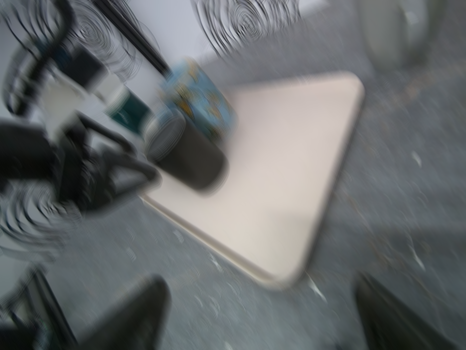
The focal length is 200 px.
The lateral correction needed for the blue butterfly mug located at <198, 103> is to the left.
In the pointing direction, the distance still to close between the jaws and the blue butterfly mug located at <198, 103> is 269 millimetres.
